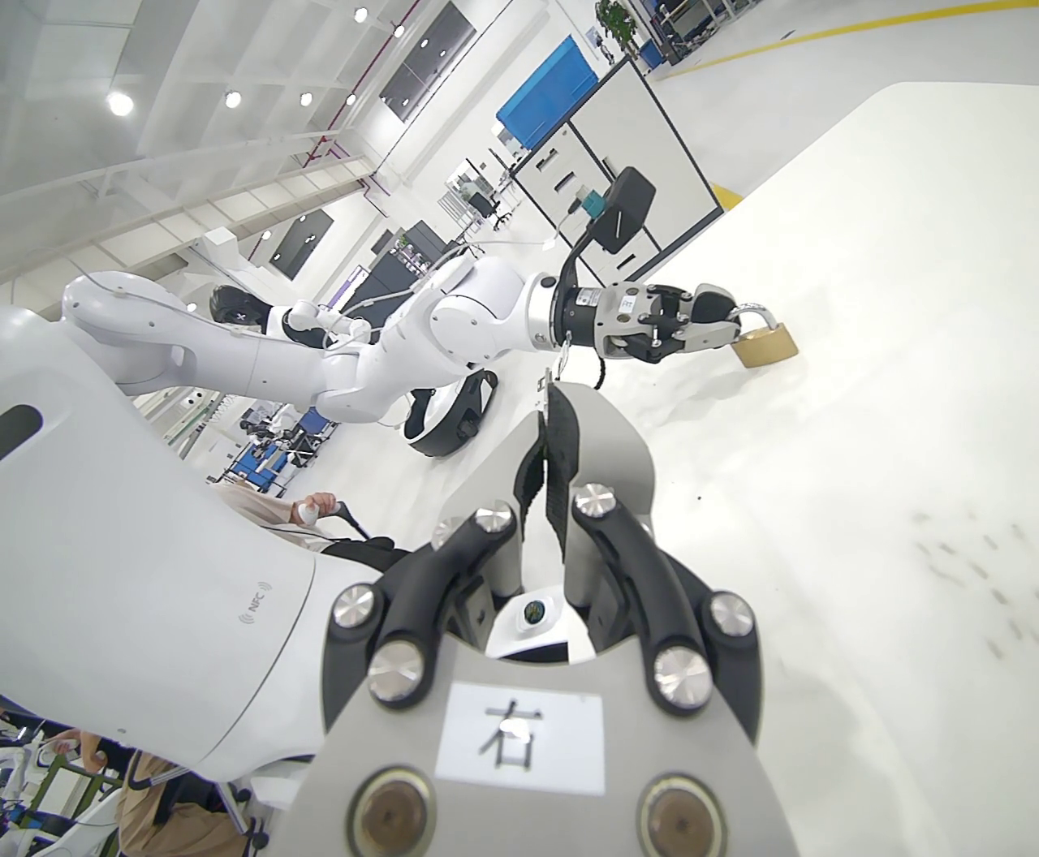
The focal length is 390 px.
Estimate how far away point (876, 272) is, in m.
0.313
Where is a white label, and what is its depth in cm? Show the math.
Position in the image: (503, 736)
Edge pixels: (442, 731), (604, 746)
Span in the image = √((604 - 442)² + (746 - 731)²) = 163 px
Actual span ≈ 2.2 cm
Depth = focal length · actual span / span in the image = 390 · 2.2 / 163 = 5.3 cm
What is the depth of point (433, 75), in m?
5.459
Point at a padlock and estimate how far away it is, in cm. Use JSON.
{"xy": [763, 346], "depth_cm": 33.3}
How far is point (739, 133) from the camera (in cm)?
274.8
